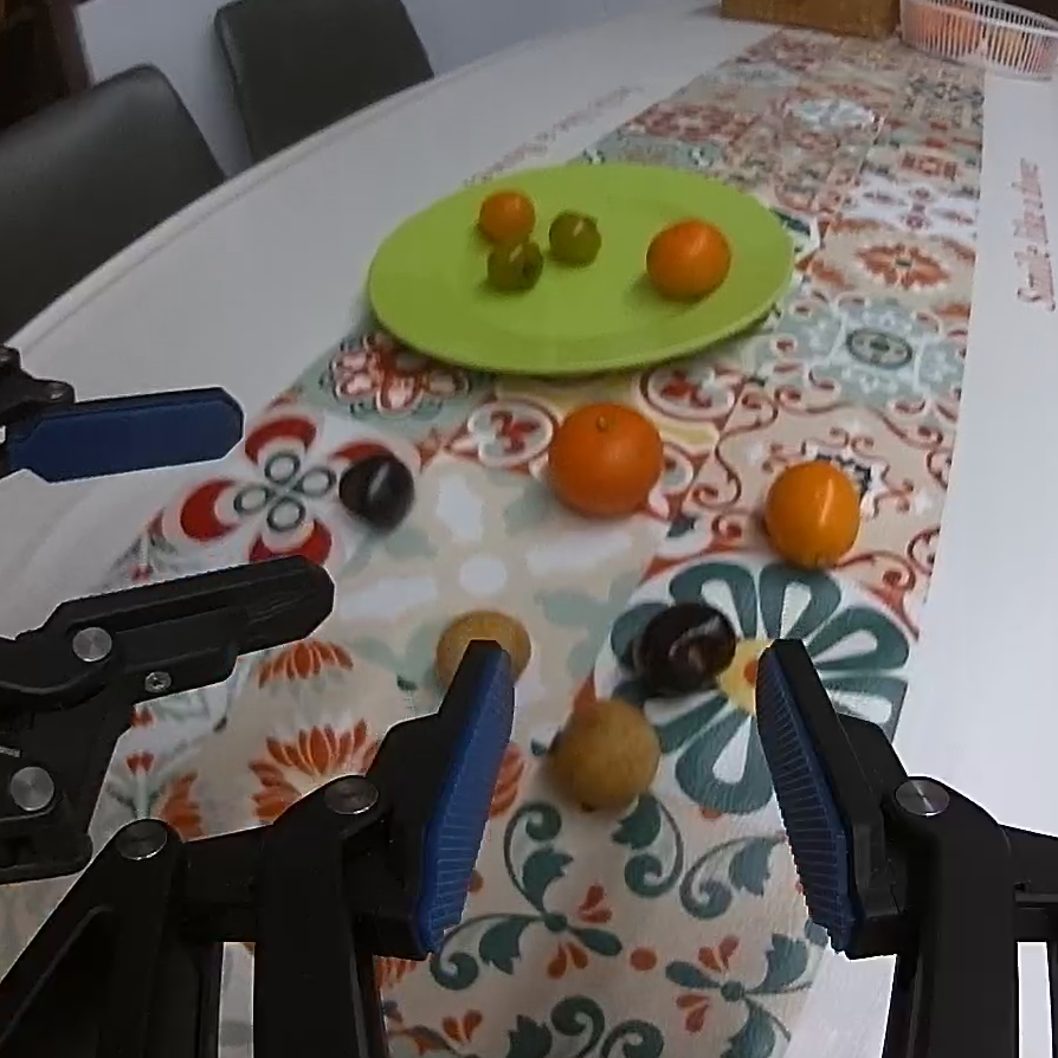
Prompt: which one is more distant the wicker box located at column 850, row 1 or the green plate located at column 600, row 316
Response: wicker box

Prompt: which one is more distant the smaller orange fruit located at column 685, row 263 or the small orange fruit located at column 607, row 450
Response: smaller orange fruit

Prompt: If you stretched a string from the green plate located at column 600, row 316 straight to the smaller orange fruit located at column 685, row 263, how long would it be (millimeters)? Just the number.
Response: 48

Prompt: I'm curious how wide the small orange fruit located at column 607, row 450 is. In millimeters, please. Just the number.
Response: 39

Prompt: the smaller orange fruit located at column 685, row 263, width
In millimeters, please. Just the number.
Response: 40

